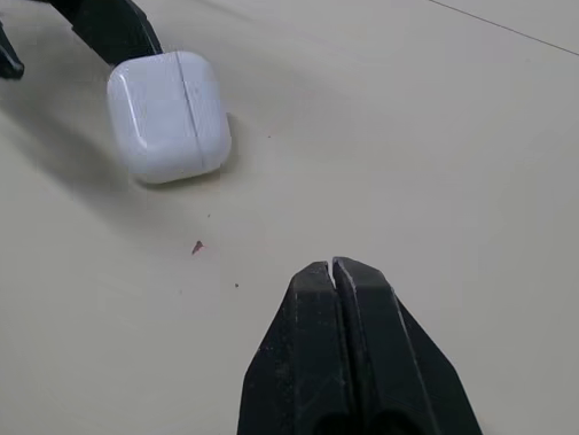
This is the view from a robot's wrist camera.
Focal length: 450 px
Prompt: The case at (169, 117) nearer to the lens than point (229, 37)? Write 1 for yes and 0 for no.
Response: 1

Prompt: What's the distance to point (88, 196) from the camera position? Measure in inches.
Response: 7.4 inches

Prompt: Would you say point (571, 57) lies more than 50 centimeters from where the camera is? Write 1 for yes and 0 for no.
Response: 0

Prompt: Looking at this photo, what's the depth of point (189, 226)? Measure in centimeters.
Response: 18.1 centimeters

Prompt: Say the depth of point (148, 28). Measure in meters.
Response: 0.207 meters

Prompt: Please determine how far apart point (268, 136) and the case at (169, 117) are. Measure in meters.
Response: 0.051 meters

